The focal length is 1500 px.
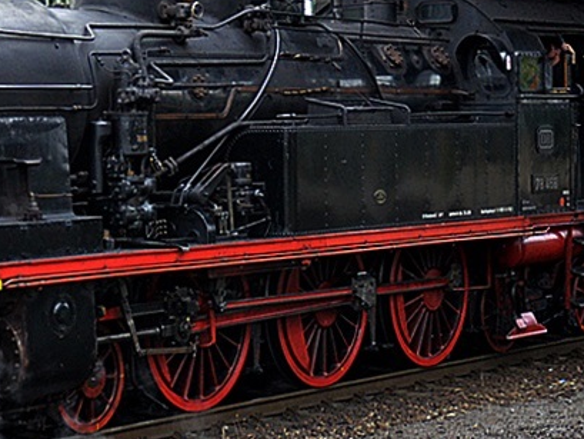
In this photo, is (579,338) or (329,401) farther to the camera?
(579,338)

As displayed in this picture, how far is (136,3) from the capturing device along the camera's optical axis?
11.3 meters

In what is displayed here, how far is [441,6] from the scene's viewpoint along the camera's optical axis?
14.3m

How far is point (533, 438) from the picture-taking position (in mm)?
10505

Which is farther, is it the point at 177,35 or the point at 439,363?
the point at 439,363

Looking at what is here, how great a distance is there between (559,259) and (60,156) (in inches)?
248

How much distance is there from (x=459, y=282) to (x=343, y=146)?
2384mm

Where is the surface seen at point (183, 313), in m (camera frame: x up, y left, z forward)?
(-0.68, 0.78, 10.83)

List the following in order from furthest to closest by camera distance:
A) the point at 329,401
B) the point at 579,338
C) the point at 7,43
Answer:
1. the point at 579,338
2. the point at 329,401
3. the point at 7,43

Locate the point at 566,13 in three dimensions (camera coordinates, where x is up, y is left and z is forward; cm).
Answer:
(205, -272, 1517)

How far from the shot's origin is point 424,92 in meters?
13.7

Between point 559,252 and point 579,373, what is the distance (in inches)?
59.7

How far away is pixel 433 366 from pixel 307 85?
9.20ft

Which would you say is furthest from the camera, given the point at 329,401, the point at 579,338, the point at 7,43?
the point at 579,338

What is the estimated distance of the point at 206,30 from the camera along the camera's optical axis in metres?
11.6

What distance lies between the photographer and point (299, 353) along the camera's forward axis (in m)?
12.2

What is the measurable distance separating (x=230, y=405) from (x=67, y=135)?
8.38 ft

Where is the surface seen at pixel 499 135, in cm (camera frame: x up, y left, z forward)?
(76, -185, 1361)

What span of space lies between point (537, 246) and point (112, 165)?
4962 mm

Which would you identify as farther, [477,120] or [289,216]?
[477,120]

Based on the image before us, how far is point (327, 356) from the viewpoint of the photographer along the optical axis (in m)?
13.0

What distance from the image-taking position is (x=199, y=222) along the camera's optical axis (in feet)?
35.7

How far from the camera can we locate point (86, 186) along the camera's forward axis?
1063 cm
